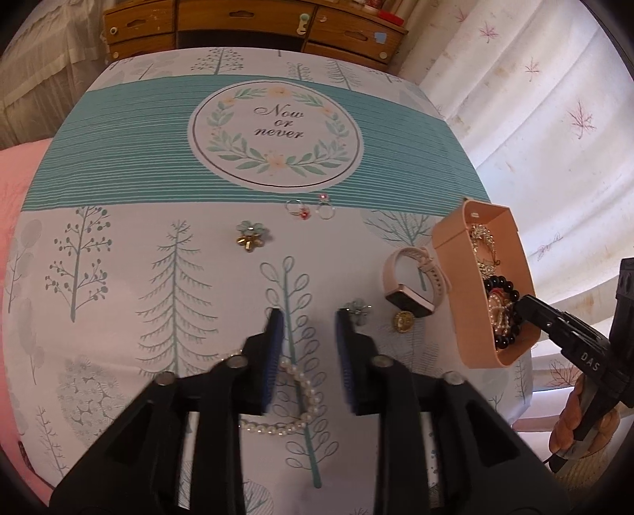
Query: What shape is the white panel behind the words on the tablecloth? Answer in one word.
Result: Oval
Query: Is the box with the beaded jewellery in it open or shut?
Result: It's open
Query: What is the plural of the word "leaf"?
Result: Leaves
Query: Quick sanity check: the tree-print tablecloth at (x=119, y=245) more than 7cm out from the camera? Write 1 for yes and 0 for no.
Result: 1
Query: What distance separates the pink box at (x=448, y=285) from the camera?
Result: About 21.5cm from the camera.
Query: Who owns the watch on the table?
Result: Can't tell from the photo
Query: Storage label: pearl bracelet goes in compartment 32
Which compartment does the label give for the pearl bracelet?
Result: The label says the pearl bracelet goes in compartment 32.
Query: If I'm looking through this camera, how far away is the spot at pixel (x=264, y=359)?
Result: 8.0cm.
